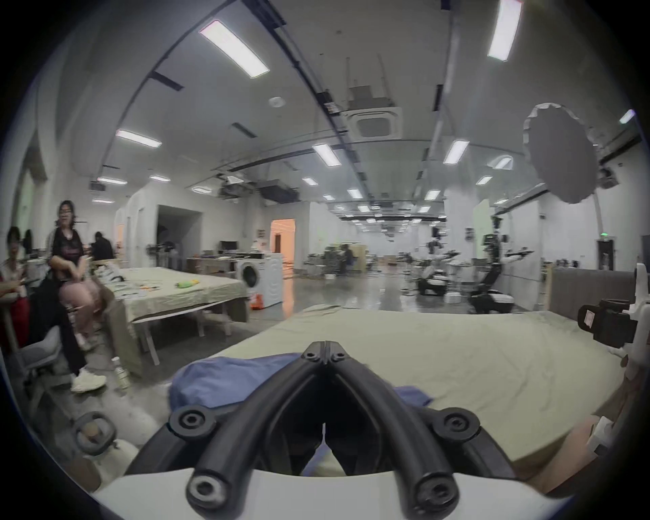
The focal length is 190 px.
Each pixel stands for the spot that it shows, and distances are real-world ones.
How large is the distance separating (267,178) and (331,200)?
116.40 inches

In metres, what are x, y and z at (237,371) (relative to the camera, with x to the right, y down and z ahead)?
(-0.250, 0.314, 0.454)

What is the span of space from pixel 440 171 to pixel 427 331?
26.531 ft

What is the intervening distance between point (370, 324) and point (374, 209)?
837.0cm

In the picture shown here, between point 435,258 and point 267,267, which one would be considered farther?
point 435,258

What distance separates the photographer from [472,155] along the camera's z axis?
16.143ft

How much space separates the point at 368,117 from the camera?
2.83 metres

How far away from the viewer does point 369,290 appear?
4256 millimetres

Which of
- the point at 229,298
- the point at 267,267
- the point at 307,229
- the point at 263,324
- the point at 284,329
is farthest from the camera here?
the point at 307,229

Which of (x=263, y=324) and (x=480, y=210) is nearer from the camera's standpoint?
(x=263, y=324)

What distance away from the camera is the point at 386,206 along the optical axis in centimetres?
864.0

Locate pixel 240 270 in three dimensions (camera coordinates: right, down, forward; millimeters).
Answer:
(-1332, 153, 2834)

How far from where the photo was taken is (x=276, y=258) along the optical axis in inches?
120.43

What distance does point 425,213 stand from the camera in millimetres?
7976

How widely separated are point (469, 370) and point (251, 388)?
663mm

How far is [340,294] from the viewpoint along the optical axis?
12.571 feet

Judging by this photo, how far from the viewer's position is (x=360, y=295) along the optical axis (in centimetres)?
376.0

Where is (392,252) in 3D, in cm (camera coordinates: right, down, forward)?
(298.9, -36.3, 815.3)

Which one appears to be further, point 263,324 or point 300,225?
point 300,225

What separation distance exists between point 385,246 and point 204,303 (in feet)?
26.05

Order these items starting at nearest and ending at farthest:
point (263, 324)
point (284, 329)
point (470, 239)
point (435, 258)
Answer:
point (284, 329) < point (263, 324) < point (435, 258) < point (470, 239)

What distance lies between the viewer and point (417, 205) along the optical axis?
26.577 feet

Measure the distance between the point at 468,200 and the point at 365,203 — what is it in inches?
180.65
